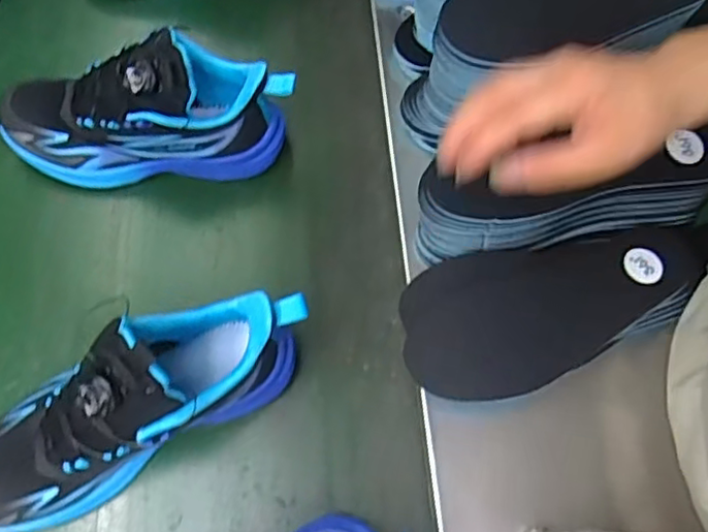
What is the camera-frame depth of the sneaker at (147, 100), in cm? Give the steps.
Edges: (0, 113), (294, 91)
Actual size across the line of sight: about 24.6 cm
Size in pixels = sqrt((294 - 0)^2 + (113 - 91)^2) = 295 px
Focal length: about 650 px
Distance = focal length * actual size / size in pixels = 650 * 24.6 / 295 = 54.2 cm
